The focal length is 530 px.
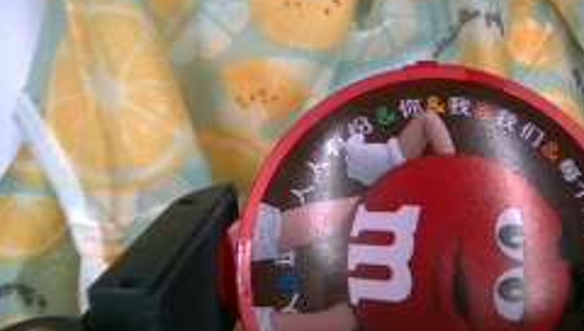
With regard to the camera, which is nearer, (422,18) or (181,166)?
(181,166)

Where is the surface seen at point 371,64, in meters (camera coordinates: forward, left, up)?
(0.190, -0.029, 0.036)

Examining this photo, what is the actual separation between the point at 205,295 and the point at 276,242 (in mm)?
16

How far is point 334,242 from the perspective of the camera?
0.068m

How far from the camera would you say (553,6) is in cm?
19.4

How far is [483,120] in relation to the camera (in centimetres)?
6.9

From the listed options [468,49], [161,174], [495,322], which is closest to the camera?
[495,322]

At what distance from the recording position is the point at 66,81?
155 mm

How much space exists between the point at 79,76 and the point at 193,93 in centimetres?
4.4

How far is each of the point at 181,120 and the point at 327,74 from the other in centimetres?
5.5

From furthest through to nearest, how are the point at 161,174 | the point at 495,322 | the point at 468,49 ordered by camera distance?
the point at 468,49, the point at 161,174, the point at 495,322

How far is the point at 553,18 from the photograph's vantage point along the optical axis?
0.636ft

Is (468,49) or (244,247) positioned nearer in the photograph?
(244,247)

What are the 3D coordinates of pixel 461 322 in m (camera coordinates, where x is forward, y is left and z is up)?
(0.065, -0.022, -0.020)

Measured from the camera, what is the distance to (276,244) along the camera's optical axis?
0.229ft

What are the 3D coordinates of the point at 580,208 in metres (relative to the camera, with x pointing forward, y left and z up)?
(0.067, -0.039, -0.006)

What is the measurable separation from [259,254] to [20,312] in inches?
4.13

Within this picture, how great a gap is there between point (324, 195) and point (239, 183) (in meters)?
0.120

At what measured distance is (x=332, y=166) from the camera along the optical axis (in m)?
0.070

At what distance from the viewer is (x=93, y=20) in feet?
0.496

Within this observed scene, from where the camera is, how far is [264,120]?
18.3cm

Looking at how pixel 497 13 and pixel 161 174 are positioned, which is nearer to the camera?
pixel 161 174

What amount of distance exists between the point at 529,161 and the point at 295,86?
0.119 m
